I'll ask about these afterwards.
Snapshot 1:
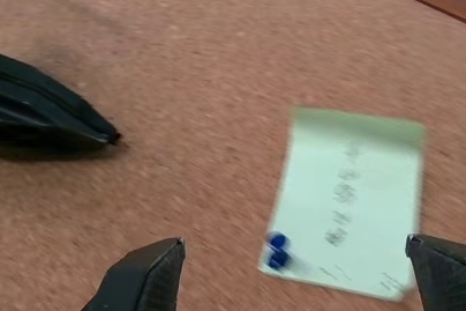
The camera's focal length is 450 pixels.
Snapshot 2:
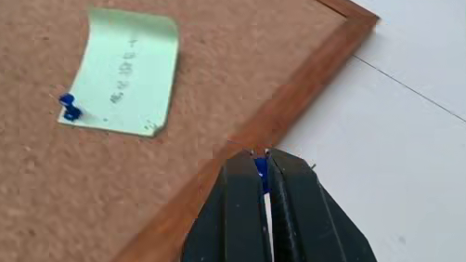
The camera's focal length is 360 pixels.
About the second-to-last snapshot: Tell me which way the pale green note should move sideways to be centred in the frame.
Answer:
Left
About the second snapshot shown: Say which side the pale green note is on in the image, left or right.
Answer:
Left
